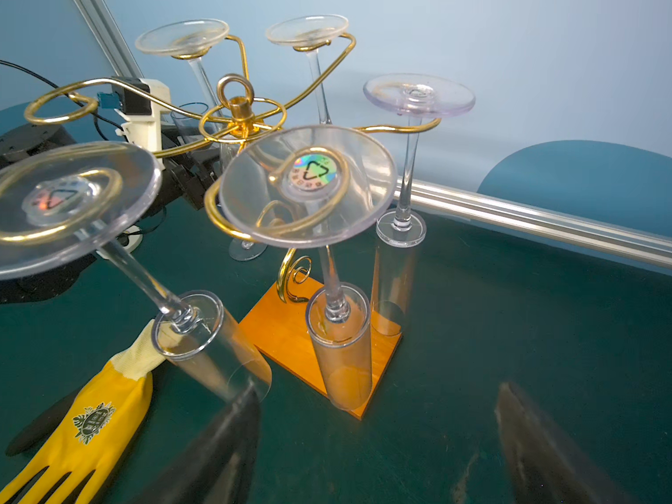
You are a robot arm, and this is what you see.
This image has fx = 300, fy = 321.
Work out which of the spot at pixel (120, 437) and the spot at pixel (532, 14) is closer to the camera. spot at pixel (532, 14)
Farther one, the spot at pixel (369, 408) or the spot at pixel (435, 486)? spot at pixel (369, 408)
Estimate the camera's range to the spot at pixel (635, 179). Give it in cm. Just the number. 36.2
